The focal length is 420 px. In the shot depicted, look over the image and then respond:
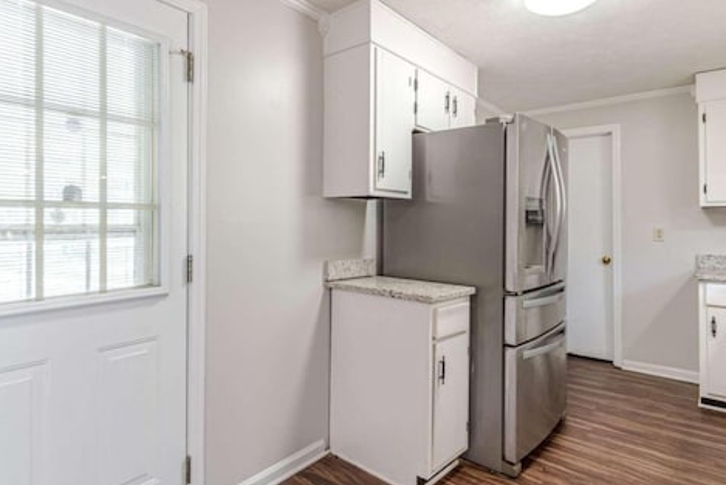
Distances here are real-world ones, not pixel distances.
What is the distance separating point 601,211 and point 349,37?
9.89 ft

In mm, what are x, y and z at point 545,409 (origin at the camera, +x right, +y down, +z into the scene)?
(1001, 917, 2449)

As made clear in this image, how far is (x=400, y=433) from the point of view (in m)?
2.08

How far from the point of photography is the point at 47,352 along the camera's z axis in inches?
52.6

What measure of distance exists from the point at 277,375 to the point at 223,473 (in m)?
0.46

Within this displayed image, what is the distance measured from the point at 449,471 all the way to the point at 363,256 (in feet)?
3.95

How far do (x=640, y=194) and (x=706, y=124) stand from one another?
28.5 inches

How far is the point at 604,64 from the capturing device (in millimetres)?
3006

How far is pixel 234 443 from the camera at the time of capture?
1915 millimetres

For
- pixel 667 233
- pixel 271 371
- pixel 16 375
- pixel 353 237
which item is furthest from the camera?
pixel 667 233

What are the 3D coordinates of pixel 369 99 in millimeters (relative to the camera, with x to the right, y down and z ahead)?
(27, -728, 2119)

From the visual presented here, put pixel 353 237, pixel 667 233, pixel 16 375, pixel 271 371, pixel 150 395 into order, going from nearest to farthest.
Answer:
pixel 16 375
pixel 150 395
pixel 271 371
pixel 353 237
pixel 667 233

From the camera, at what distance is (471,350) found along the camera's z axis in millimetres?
2279

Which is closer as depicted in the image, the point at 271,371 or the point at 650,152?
the point at 271,371

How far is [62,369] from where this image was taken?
1.37 meters

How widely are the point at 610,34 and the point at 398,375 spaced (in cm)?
232

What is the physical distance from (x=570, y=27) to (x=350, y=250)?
70.4 inches

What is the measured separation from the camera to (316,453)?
232 cm

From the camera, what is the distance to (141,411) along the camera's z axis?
5.20ft

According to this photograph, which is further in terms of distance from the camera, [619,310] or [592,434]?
[619,310]

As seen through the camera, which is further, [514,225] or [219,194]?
[514,225]

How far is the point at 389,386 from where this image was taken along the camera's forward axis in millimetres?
2125

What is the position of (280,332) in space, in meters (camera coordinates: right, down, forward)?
(-0.41, 0.44, 2.10)
